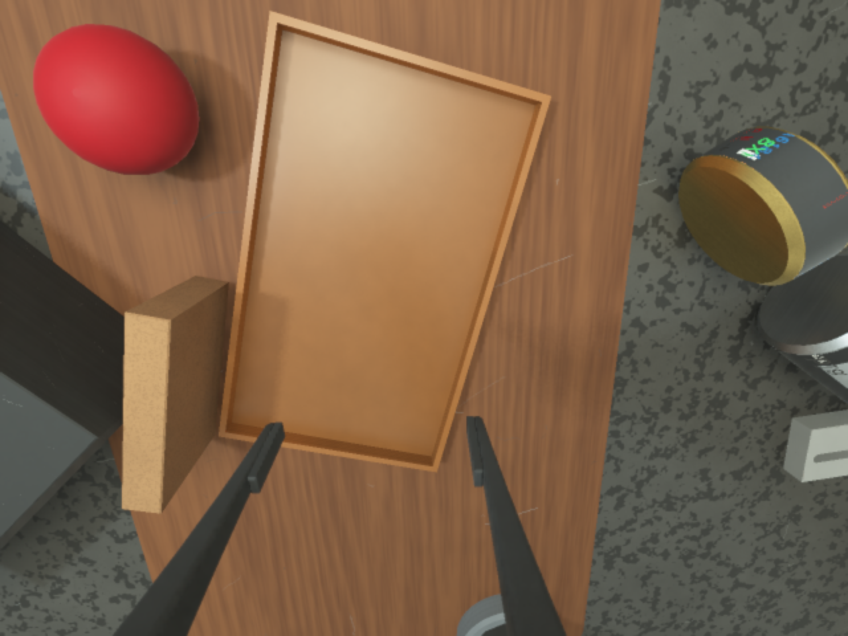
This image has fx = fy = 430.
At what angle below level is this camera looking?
About 71°

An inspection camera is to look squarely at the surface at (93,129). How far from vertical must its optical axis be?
About 24°

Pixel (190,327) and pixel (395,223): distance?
About 0.13 metres

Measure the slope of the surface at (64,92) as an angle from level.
About 9°

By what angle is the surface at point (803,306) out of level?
About 90°

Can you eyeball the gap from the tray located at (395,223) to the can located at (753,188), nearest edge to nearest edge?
About 0.09 metres

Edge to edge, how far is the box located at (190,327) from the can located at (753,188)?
About 0.29 metres

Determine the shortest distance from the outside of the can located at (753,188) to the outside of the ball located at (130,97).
About 0.27 metres

